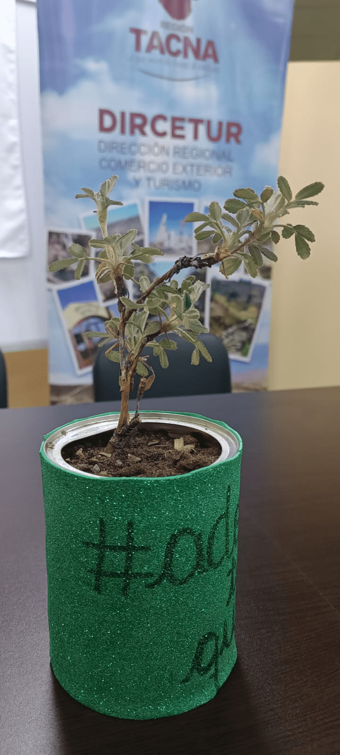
est. length of the tin can planter (cm): 14.3
est. length of the can rim (cm): 10.3
the small tree sapling located at column 164, row 291 distance from the can rim located at column 145, row 418 (cm): 8.7
the tin can planter grip opening (cm): 8.7
object width the small tree sapling (cm): 13.4
